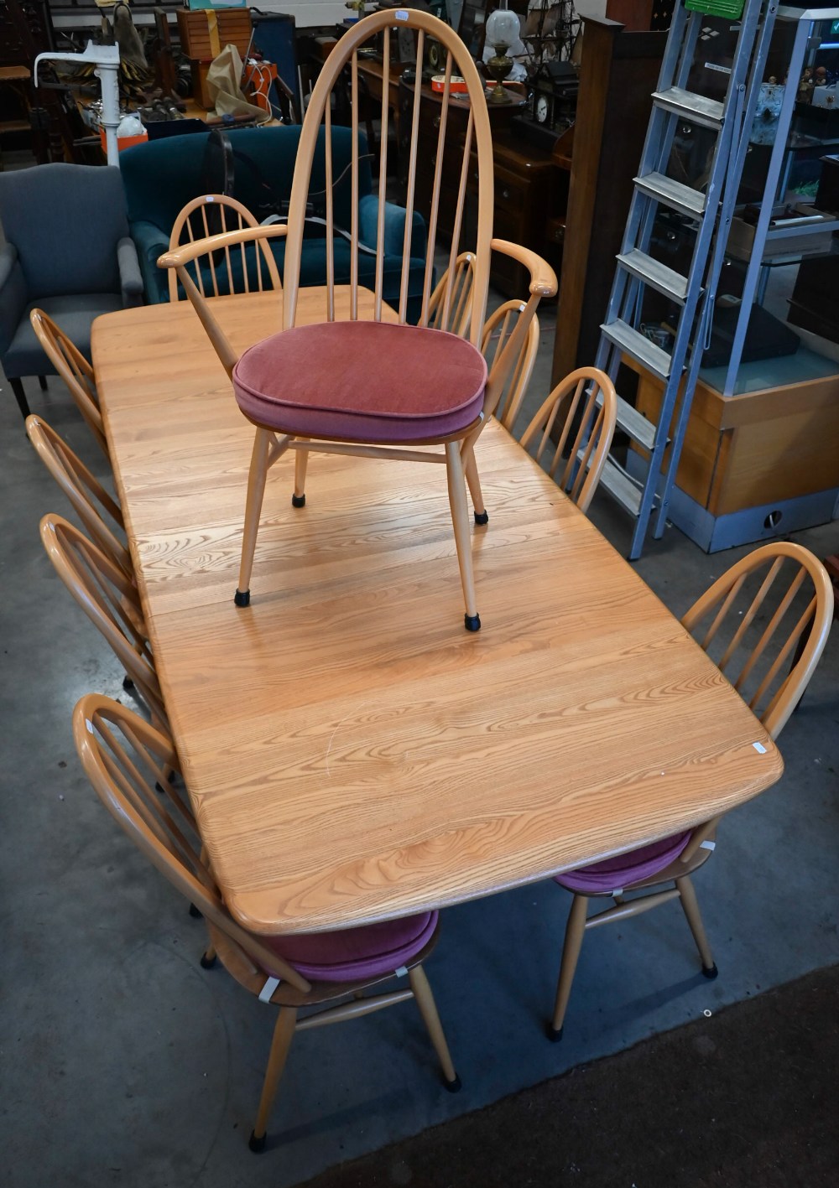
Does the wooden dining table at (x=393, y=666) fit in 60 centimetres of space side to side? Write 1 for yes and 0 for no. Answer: 0
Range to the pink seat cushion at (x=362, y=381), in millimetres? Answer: It's 2416 millimetres away.
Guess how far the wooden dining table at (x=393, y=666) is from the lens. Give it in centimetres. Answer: Estimated at 237.4 centimetres.
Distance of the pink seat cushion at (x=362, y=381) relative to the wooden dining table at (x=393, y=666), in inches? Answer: Looks like 20.6 inches.
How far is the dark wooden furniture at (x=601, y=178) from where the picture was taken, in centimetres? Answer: 390.9 centimetres or so.
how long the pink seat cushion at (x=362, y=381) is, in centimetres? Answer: About 46.1 centimetres.
